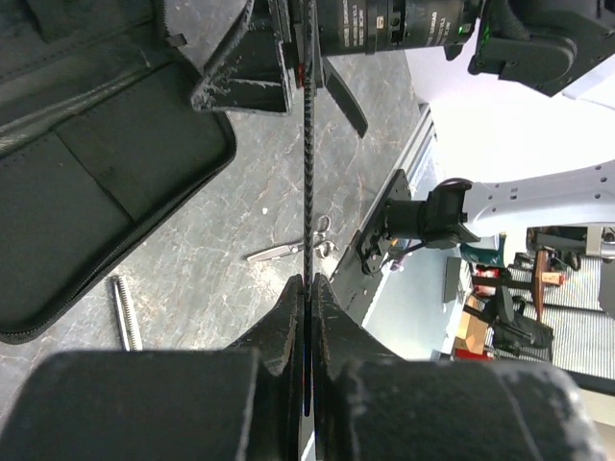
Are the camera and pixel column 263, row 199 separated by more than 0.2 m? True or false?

True

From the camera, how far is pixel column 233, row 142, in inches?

I'd say 13 in.

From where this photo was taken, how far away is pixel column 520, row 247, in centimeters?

Depth: 144 cm.

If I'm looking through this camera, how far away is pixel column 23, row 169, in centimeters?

The camera is 22 cm from pixel column 23, row 169.

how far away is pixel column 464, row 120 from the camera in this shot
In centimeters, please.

Approximately 77 cm.

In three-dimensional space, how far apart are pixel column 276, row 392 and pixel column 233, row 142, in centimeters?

~31 cm

